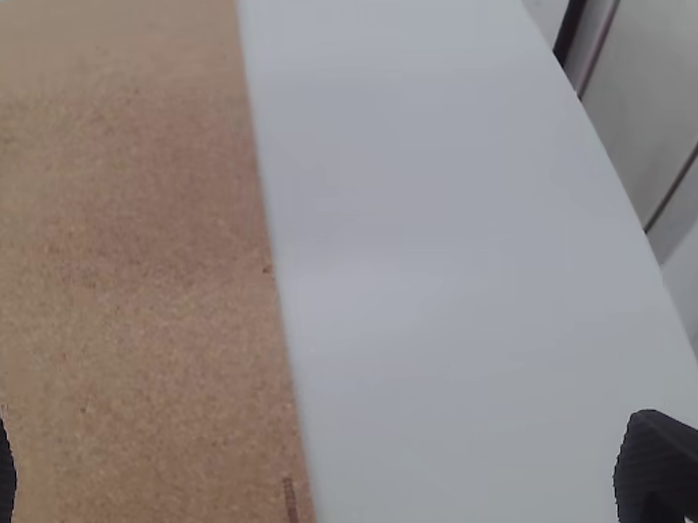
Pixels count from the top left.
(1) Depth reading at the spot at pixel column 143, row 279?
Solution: around 31.5 cm
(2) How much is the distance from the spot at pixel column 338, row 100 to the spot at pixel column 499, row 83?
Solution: around 9.0 cm
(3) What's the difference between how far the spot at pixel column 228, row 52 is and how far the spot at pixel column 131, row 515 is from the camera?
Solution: around 13.5 cm
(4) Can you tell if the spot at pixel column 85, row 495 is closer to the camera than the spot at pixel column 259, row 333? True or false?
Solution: true
